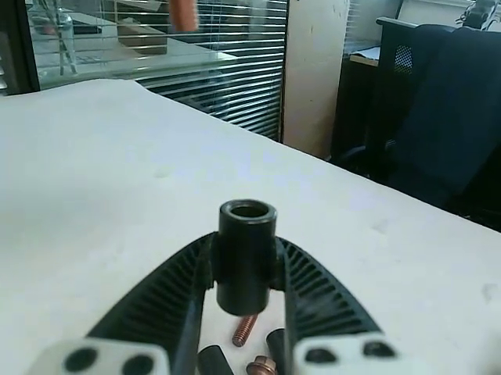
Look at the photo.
### What's the black sleeve at (246, 254)'s width? [centimeters] Roughly is fine. Format: JSON
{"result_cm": 2}

### How much length does the black sleeve at (246, 254) have? [centimeters] Roughly is fine. Format: JSON
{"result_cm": 4}

### Give me the depth of the black sleeve at (246, 254). [centimeters] Roughly is fine. Format: JSON
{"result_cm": 12}

